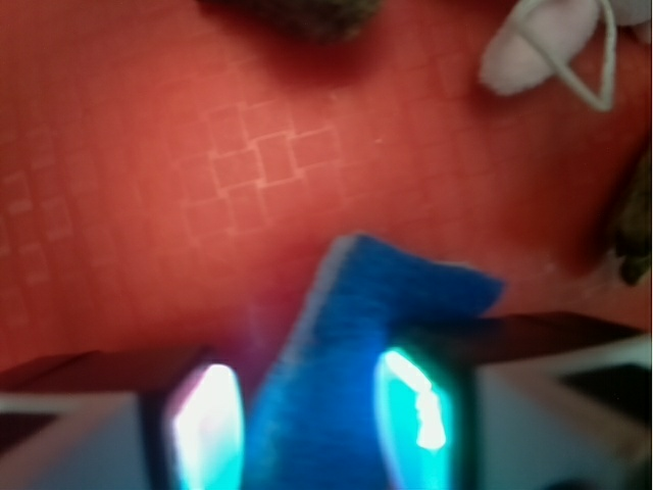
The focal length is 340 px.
From the lens, the surface at [636, 67] is about 0.076 metres away.
